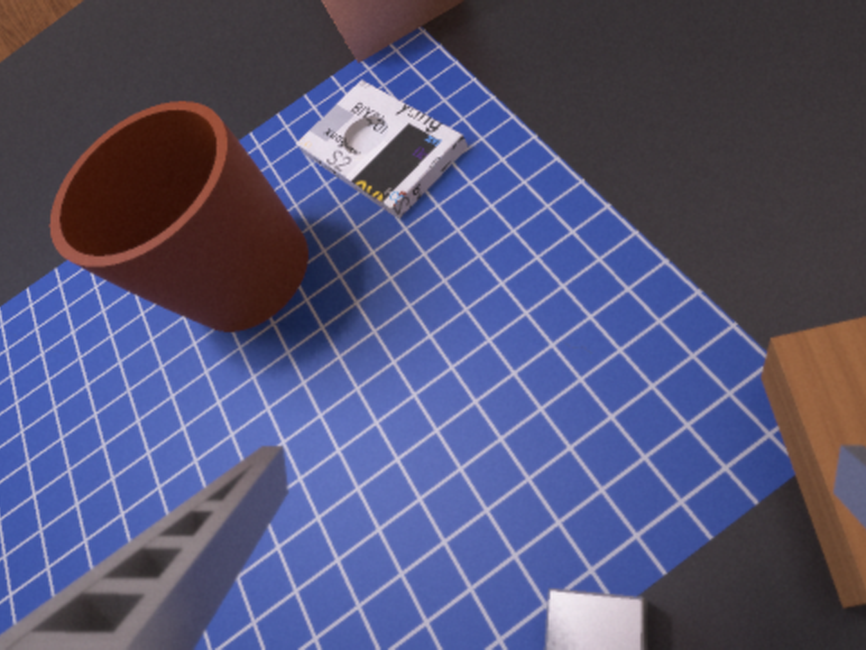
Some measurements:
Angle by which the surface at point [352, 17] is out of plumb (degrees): 0
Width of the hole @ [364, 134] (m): 0.023
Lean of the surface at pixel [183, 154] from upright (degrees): 5
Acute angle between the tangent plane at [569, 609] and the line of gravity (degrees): 90
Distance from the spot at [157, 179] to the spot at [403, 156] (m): 0.102
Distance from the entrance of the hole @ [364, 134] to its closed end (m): 0.005
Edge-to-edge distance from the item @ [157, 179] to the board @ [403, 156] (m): 0.029
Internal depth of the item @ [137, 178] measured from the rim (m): 0.064
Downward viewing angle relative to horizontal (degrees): 56
